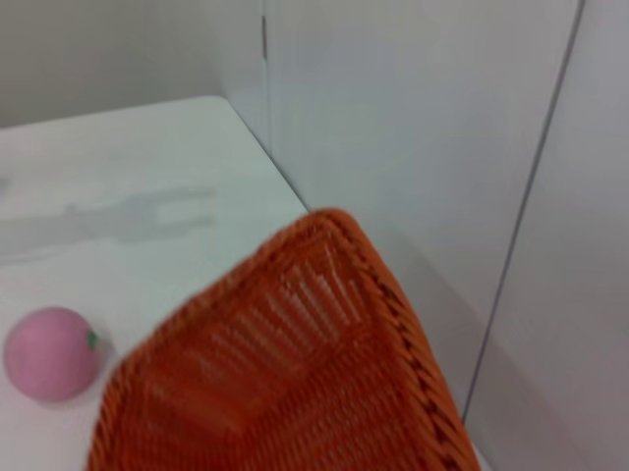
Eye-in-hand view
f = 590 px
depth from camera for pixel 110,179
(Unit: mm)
725 millimetres, roughly.
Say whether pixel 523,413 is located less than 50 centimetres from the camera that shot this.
yes
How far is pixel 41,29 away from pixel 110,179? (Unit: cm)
Straight line: 30.6 centimetres.
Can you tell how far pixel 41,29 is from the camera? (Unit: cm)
Maybe 86.5 centimetres.
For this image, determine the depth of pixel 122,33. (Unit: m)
Looks like 0.910 metres.
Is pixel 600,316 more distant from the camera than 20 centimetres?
yes
